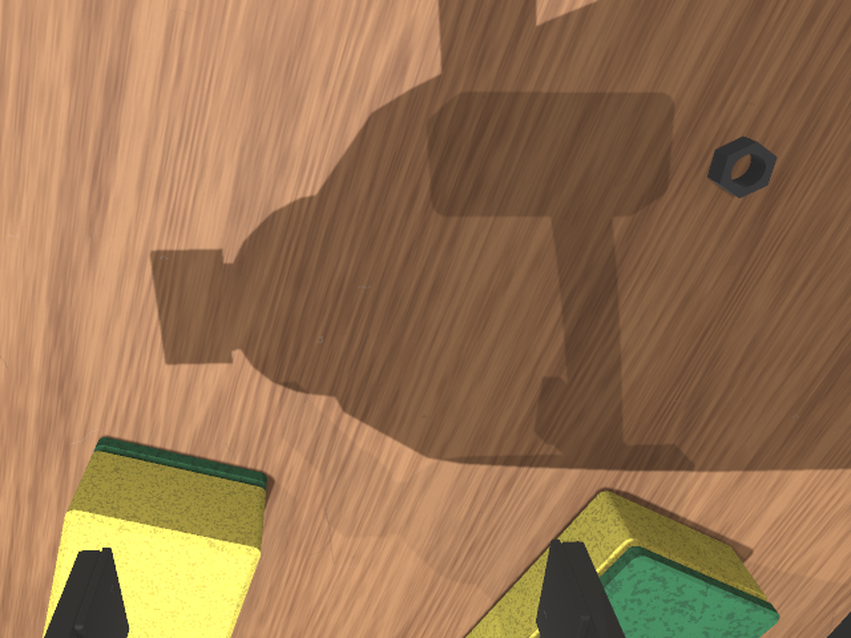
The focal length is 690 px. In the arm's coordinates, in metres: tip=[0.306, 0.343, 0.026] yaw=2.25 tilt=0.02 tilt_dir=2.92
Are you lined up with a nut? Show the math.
Nut: at (751, 176)
Spot straight below the gripper: (323, 322)
Gap right in the picture ≈ 0.114 m
Gap up in the picture ≈ 0.042 m
Picture right, in the arm's axes = (cos(yaw), sin(yaw)) = (cos(2.25), sin(2.25)) = (-0.628, 0.778)
Picture up, in the arm's axes = (-sin(yaw), cos(yaw)) = (-0.778, -0.628)
Move = gap right × picture right + gap up × picture up = 0.114 × (-0.628, 0.778) + 0.042 × (-0.778, -0.628) = (-0.104, 0.062) m
Goal = tip + move = (0.306, 0.343) + (-0.104, 0.062) = (0.202, 0.405) m
Distance to move = √((-0.104)² + 0.062²) = 0.121 m
Lined up (within 0.02 m)? 0.121 ≥ 0.02, so no
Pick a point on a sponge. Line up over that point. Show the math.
Sponge: at (168, 537)
Spot straight below the gripper: (323, 322)
Gap right in the picture ≈ -0.045 m
Gap up in the picture ≈ -0.048 m
Picture right, in the arm's axes = (cos(yaw), sin(yaw)) = (cos(2.25), sin(2.25)) = (-0.628, 0.778)
Picture up, in the arm's axes = (-sin(yaw), cos(yaw)) = (-0.778, -0.628)
Move = gap right × picture right + gap up × picture up = -0.045 × (-0.628, 0.778) + (-0.048) × (-0.778, -0.628) = (0.066, -0.005) m
Goal = tip + move = (0.306, 0.343) + (0.066, -0.005) = (0.372, 0.338) m
Distance to move = √(0.066² + (-0.005)²) = 0.066 m
Lined up to begin with (within 0.02 m)? 0.066 ≥ 0.02, so no
